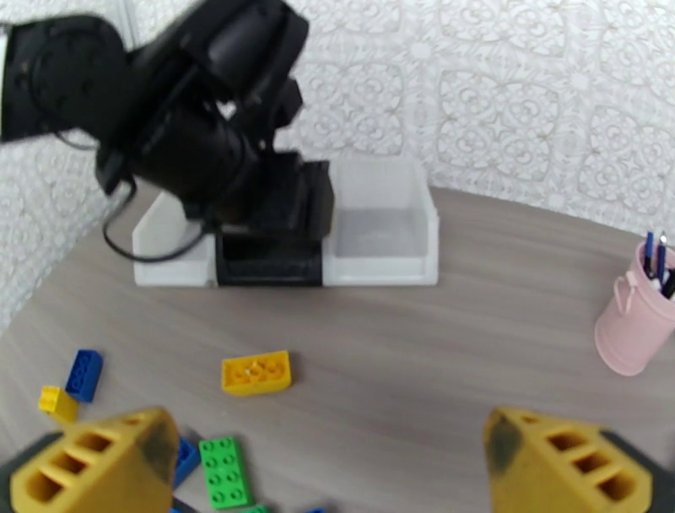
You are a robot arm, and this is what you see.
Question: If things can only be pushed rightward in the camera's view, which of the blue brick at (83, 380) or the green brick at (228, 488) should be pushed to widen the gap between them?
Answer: the green brick

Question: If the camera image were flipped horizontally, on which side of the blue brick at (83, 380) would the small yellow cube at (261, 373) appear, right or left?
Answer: left

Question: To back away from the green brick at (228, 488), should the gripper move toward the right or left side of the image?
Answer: right

